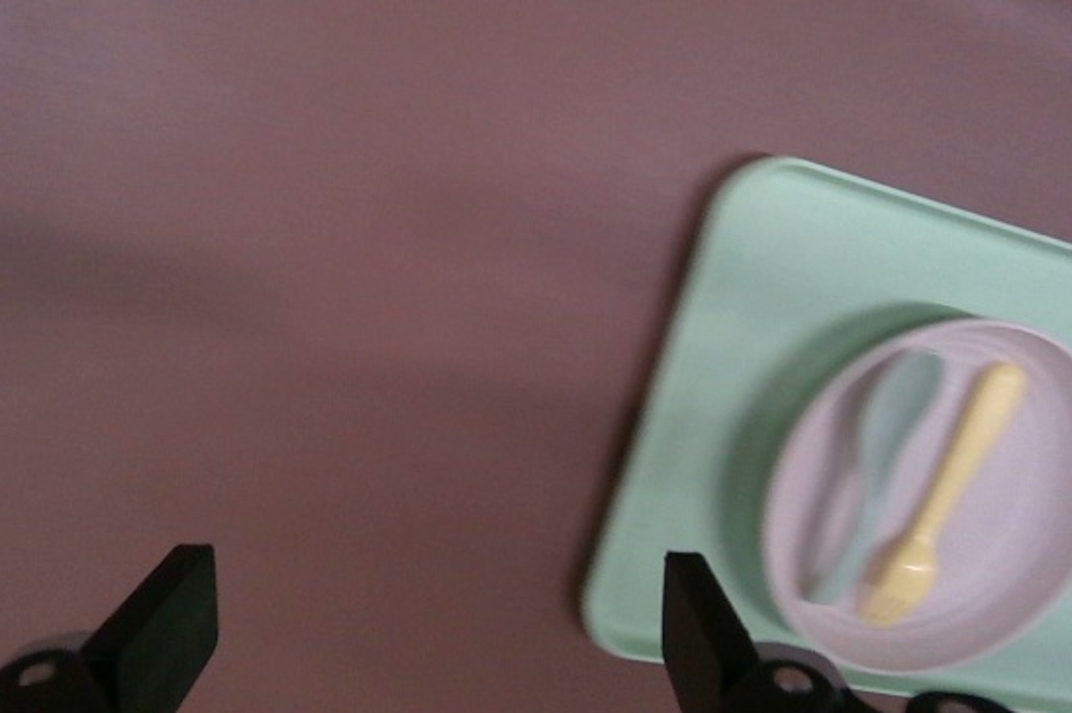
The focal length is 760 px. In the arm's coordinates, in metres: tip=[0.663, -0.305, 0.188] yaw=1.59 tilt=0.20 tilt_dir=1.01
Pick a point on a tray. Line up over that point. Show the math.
Tray: pixel (820, 263)
Where the gripper would land: (397, 365)
Offset right in the image: about 0.204 m
Offset up in the image: about 0.040 m
Image right, in the arm's axes = (cos(yaw), sin(yaw)) = (cos(1.59), sin(1.59)) = (-0.019, 1.000)
Image up, in the arm's axes = (-sin(yaw), cos(yaw)) = (-1.000, -0.019)
Move = offset right * image right + offset up * image up = 0.204 * (-0.019, 1.000) + 0.040 * (-1.000, -0.019) = (-0.044, 0.203) m
Target = tip + move = (0.663, -0.305) + (-0.044, 0.203) = (0.619, -0.102) m
Distance to move = sqrt((-0.044)^2 + 0.203^2) = 0.208 m
Already lined up (within 0.02 m)? 0.208 >= 0.02, so no
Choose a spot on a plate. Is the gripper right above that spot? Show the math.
Plate: pixel (1020, 533)
Where the gripper would land: (397, 365)
Offset right in the image: about 0.336 m
Offset up in the image: about -0.115 m
Image right, in the arm's axes = (cos(yaw), sin(yaw)) = (cos(1.59), sin(1.59)) = (-0.019, 1.000)
Image up, in the arm's axes = (-sin(yaw), cos(yaw)) = (-1.000, -0.019)
Move = offset right * image right + offset up * image up = 0.336 * (-0.019, 1.000) + (-0.115) * (-1.000, -0.019) = (0.109, 0.338) m
Target = tip + move = (0.663, -0.305) + (0.109, 0.338) = (0.772, 0.033) m
Distance to move = sqrt(0.109^2 + 0.338^2) = 0.355 m
Lined up (within 0.02 m)? 0.355 >= 0.02, so no
